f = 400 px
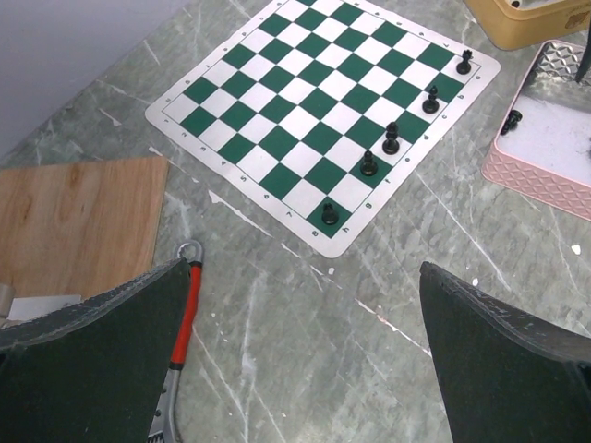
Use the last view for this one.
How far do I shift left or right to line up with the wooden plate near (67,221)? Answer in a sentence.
That's 11.4 in to the left.
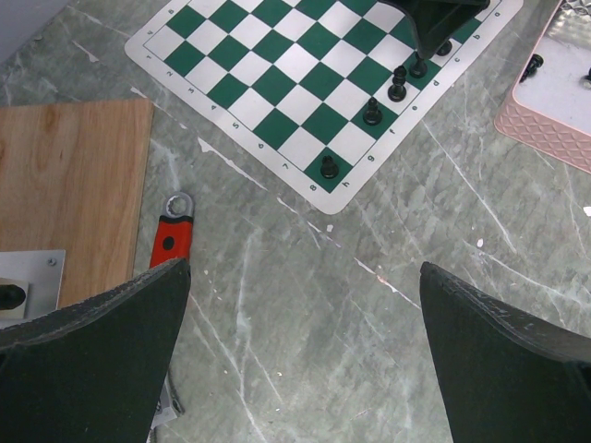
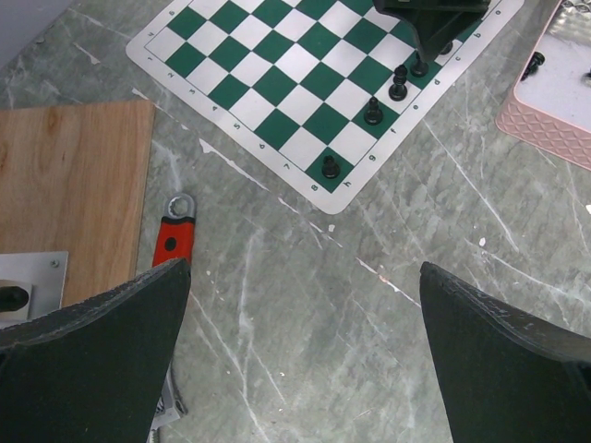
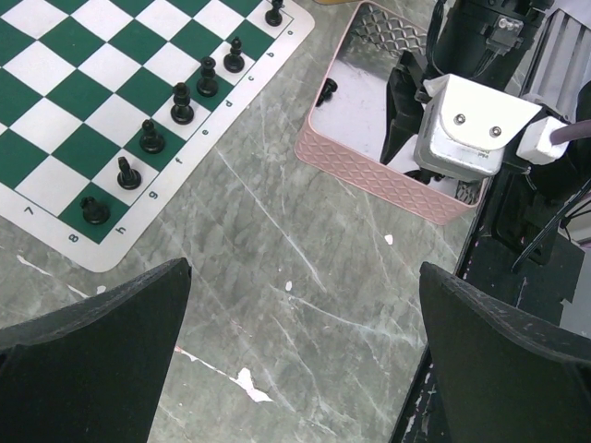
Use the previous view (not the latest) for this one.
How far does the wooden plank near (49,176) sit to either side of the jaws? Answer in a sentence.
That's 11.3 in to the left.
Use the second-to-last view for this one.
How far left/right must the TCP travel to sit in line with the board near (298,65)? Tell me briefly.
0.8 in to the left, roughly.
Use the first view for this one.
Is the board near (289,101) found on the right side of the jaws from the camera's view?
No.
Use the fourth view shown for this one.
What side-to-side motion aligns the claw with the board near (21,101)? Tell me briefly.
Close to 9.2 in to the left.
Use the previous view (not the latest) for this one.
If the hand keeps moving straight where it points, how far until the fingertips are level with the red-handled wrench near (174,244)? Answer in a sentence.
It's 5.9 in.
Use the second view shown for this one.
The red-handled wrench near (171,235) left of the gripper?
Yes.
